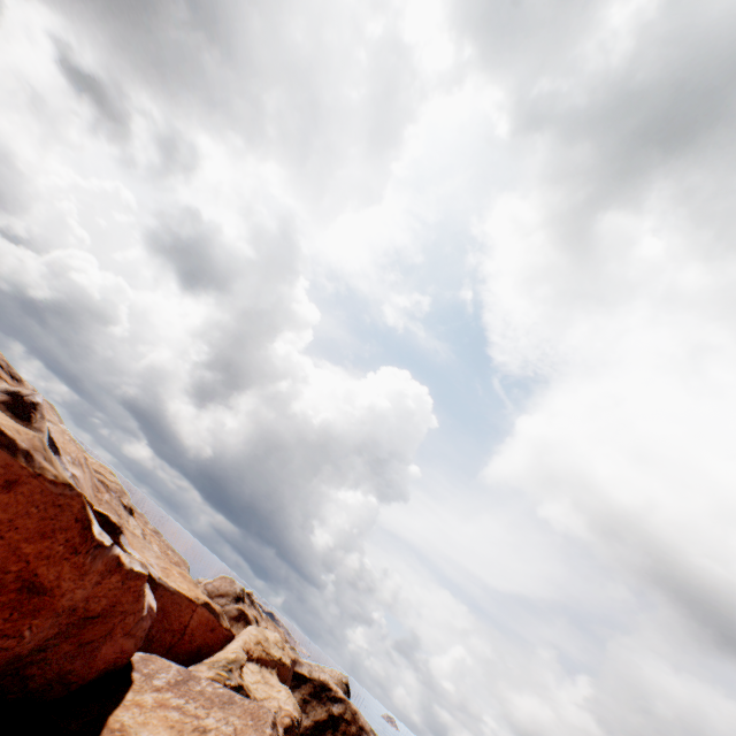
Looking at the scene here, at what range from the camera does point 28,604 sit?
1263cm

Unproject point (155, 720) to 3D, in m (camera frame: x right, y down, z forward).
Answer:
(-10.42, 17.32, 18.08)

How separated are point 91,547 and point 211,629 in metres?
26.3

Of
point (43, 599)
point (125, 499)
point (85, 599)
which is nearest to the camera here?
point (43, 599)

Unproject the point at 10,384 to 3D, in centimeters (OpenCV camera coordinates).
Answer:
(-4636, 217, 4778)

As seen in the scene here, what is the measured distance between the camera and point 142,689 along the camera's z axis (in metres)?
19.8

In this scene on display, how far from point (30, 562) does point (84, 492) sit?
24112 mm

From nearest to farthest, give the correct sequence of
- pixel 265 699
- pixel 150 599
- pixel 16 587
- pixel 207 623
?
pixel 16 587
pixel 150 599
pixel 265 699
pixel 207 623

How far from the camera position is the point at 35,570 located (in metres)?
12.1

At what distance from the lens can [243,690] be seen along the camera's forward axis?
28844mm

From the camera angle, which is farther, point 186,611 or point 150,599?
point 186,611

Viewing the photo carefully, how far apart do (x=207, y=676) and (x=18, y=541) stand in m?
24.4

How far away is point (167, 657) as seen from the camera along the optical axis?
1219 inches

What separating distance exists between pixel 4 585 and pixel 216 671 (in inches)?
921

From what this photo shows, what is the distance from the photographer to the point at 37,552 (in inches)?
464

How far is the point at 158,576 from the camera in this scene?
30.3m

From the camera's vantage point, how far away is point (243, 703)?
20.9 metres

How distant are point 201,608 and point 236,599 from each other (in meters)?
19.9

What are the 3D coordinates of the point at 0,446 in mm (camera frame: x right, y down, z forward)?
(-9743, 2089, 9758)

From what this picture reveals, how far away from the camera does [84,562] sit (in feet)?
44.8

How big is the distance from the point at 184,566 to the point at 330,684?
109ft

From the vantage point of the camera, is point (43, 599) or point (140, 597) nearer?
point (43, 599)

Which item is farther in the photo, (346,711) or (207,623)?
(346,711)
